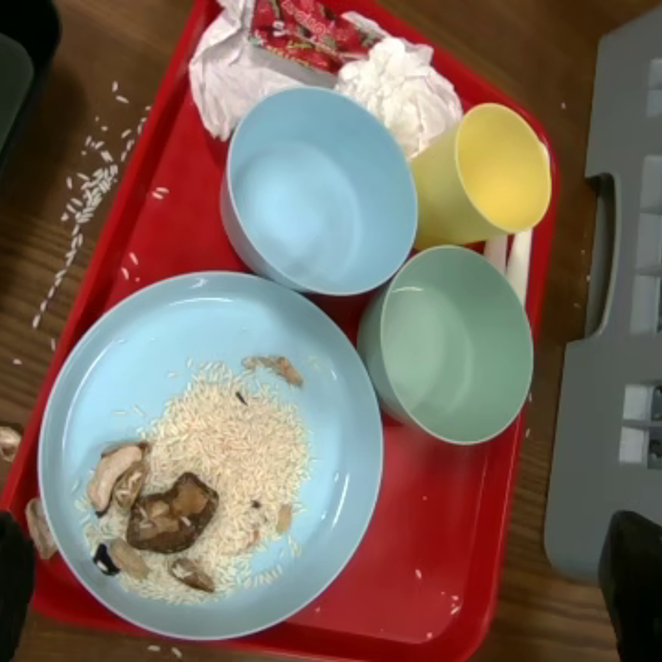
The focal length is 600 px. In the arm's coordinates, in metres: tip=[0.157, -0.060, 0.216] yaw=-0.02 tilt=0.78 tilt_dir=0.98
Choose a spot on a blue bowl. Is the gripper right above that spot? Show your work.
Blue bowl: at (319, 203)
Spot straight below the gripper: (99, 473)
Error right in the picture ≈ 0.122 m
Error up in the picture ≈ 0.163 m
Picture right, in the arm's axes = (cos(yaw), sin(yaw)) = (cos(-0.02), sin(-0.02)) = (1.000, -0.020)
Picture up, in the arm's axes = (-sin(yaw), cos(yaw)) = (0.020, 1.000)
Move = error right * picture right + error up * picture up = 0.122 * (1.000, -0.020) + 0.163 * (0.020, 1.000) = (0.125, 0.161) m
Target = tip + move = (0.157, -0.060) + (0.125, 0.161) = (0.282, 0.101) m
Length of the move = sqrt(0.125^2 + 0.161^2) = 0.204 m
Lined up (within 0.02 m)? 0.204 >= 0.02, so no
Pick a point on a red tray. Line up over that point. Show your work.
Red tray: at (379, 616)
Spot straight below the gripper: (99, 473)
Error right in the picture ≈ 0.168 m
Error up in the picture ≈ -0.088 m
Picture right, in the arm's axes = (cos(yaw), sin(yaw)) = (cos(-0.02), sin(-0.02)) = (1.000, -0.020)
Picture up, in the arm's axes = (-sin(yaw), cos(yaw)) = (0.020, 1.000)
Move = error right * picture right + error up * picture up = 0.168 * (1.000, -0.020) + (-0.088) * (0.020, 1.000) = (0.166, -0.091) m
Target = tip + move = (0.157, -0.060) + (0.166, -0.091) = (0.323, -0.151) m
Length of the move = sqrt(0.166^2 + (-0.091)^2) = 0.189 m
Already lined up (within 0.02 m)? 0.189 >= 0.02, so no
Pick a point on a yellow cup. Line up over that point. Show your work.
Yellow cup: at (482, 168)
Spot straight below the gripper: (99, 473)
Error right in the picture ≈ 0.220 m
Error up in the picture ≈ 0.192 m
Picture right, in the arm's axes = (cos(yaw), sin(yaw)) = (cos(-0.02), sin(-0.02)) = (1.000, -0.020)
Picture up, in the arm's axes = (-sin(yaw), cos(yaw)) = (0.020, 1.000)
Move = error right * picture right + error up * picture up = 0.220 * (1.000, -0.020) + 0.192 * (0.020, 1.000) = (0.224, 0.188) m
Target = tip + move = (0.157, -0.060) + (0.224, 0.188) = (0.381, 0.128) m
Length of the move = sqrt(0.224^2 + 0.188^2) = 0.292 m
Already lined up (within 0.02 m)? 0.292 >= 0.02, so no
